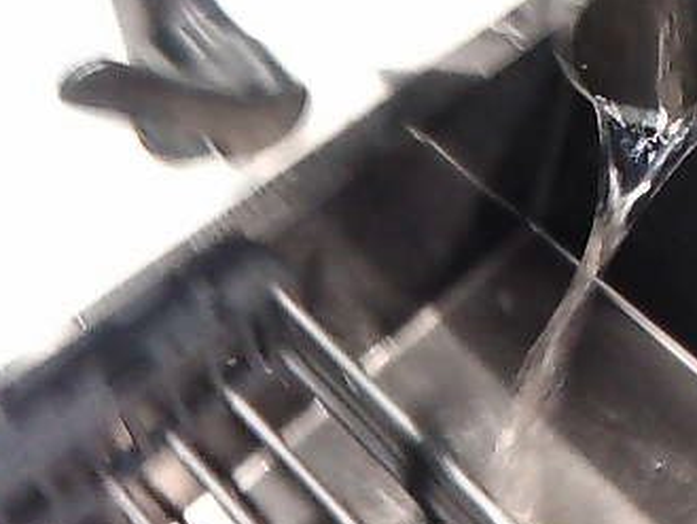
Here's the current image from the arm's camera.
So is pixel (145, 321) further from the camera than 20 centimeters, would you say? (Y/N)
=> Y
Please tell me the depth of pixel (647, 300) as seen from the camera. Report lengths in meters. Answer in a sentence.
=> Looking through the camera, pixel (647, 300) is about 0.617 meters away.
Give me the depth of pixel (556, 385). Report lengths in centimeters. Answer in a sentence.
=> Along the camera's viewing axis, pixel (556, 385) is 60.5 centimeters out.
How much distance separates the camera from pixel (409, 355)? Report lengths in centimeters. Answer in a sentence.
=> From the viewpoint of this photo, pixel (409, 355) is 61.6 centimeters away.
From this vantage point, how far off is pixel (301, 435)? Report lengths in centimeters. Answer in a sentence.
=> Pixel (301, 435) sits 46.8 centimeters from the camera.
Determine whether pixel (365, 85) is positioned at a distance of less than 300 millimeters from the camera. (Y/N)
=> N
